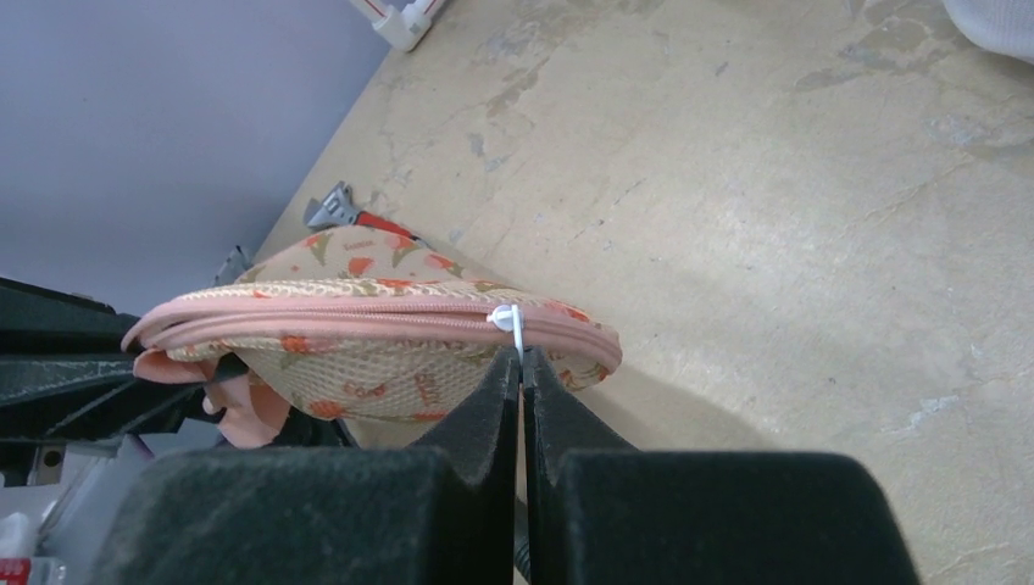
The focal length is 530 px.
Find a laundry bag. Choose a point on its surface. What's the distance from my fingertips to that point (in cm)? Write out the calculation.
Where the fingertips would meet: pixel (521, 355), depth ≈ 15.0 cm
Laundry bag: pixel (363, 335), depth ≈ 15.2 cm
Forward = object depth − fingertip depth = 15.2 − 15.0 = 0.2 cm
Right of the fingertips ≈ -4.5 cm
Down from the fingertips ≈ -0.5 cm
Distance = √(forward² + right² + down²) = √(0.2² + (-4.5)² + (-0.5)²) = 4.5 cm
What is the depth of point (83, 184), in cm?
58.2
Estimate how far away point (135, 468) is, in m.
0.65
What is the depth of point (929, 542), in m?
0.20
